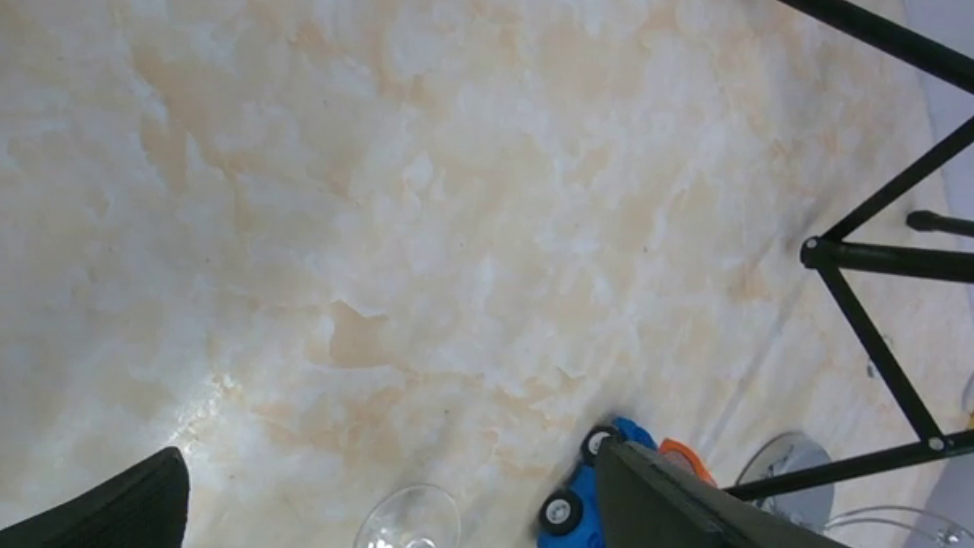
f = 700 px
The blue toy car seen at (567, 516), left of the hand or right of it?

right

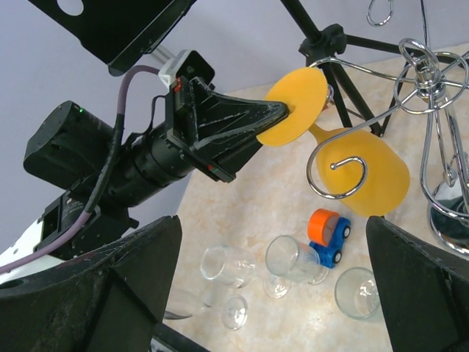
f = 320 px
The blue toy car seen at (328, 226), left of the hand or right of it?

right

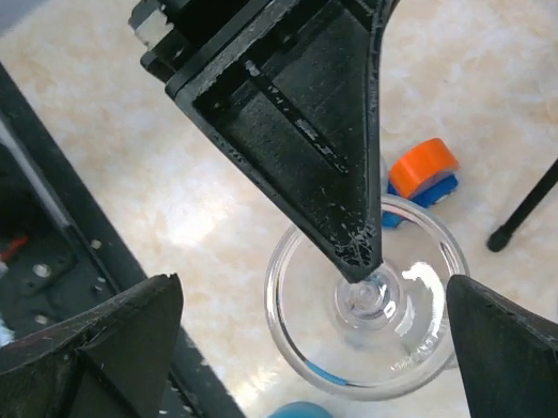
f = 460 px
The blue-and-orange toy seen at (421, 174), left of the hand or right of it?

right

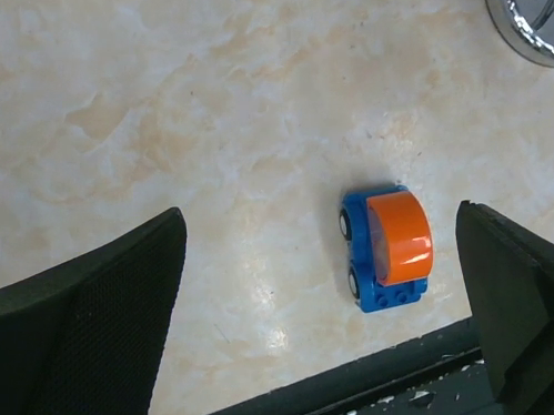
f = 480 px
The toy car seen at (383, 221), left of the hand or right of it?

right

